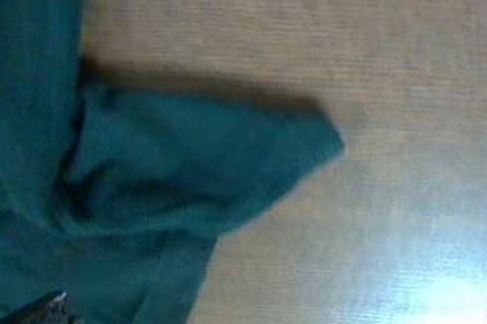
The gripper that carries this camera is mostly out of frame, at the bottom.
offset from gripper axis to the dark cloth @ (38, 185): 124 mm to the left / 35 mm down
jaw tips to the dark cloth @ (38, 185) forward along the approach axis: 123 mm
